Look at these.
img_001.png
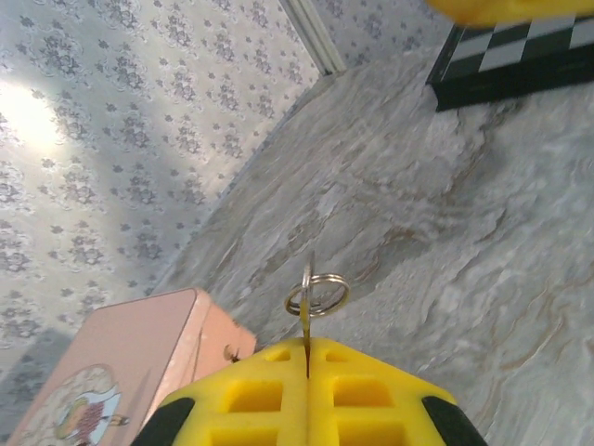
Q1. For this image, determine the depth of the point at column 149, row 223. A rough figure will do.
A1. 0.57 m

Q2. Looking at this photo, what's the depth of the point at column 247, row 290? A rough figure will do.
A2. 0.42 m

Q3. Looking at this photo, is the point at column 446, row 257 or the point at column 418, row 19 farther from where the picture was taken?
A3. The point at column 418, row 19

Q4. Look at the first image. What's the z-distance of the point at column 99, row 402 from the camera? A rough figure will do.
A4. 0.28 m

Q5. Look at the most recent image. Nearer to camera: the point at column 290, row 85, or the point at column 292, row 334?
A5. The point at column 292, row 334

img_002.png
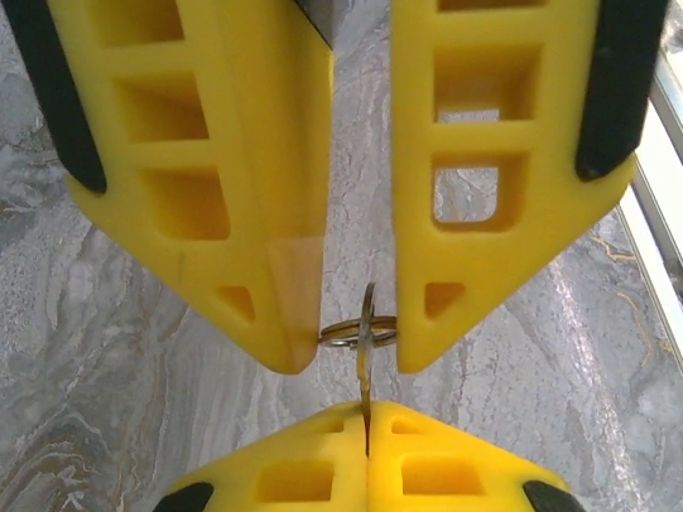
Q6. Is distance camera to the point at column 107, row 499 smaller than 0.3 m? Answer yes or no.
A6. Yes

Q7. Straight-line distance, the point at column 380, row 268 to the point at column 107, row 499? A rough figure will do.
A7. 0.17 m

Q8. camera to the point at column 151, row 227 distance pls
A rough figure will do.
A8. 0.07 m

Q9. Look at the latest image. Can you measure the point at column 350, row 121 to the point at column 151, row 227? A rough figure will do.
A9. 0.24 m

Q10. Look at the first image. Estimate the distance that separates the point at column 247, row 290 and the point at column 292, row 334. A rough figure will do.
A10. 0.10 m

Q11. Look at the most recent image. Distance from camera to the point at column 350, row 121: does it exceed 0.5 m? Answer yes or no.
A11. No

